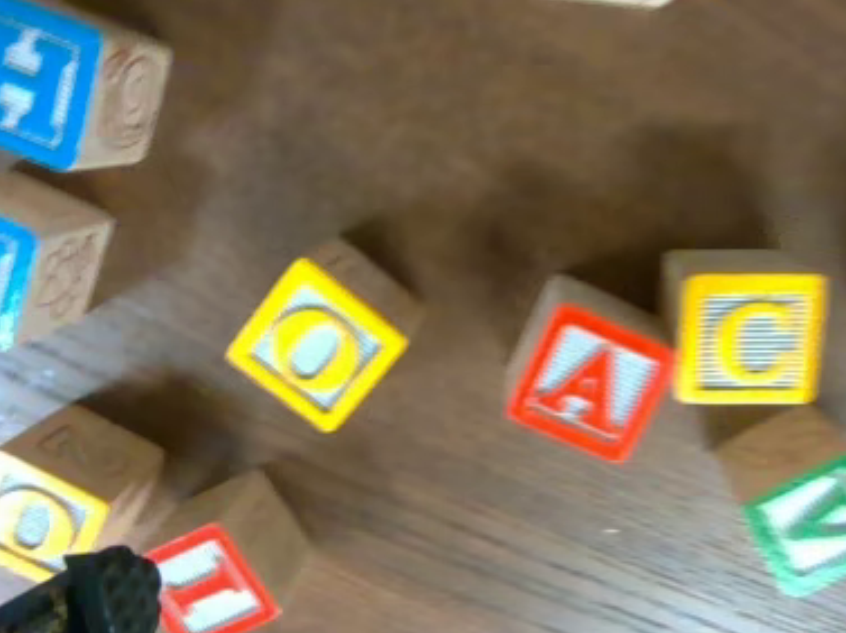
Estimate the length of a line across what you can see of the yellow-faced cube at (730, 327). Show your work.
Physical span ≈ 3.2 cm
Opposite edges: (674, 327), (822, 327)
Span in the image = 822 - 674 = 148 px
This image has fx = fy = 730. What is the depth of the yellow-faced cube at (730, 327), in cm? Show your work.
Distance from the camera = focal length × physical span / span in the image = 730 × 3.2 / 148 = 15.8 cm
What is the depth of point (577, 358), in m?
0.161
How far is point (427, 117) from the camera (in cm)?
17.7
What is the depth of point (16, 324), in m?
0.163
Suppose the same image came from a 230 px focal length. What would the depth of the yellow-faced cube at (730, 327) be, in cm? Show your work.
Distance from the camera = focal length × physical span / span in the image = 230 × 3.2 / 148 = 5.0 cm
